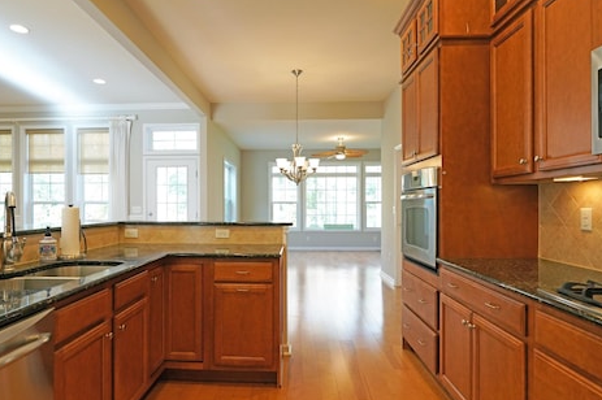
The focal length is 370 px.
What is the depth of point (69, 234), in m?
2.324
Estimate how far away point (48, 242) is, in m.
2.170
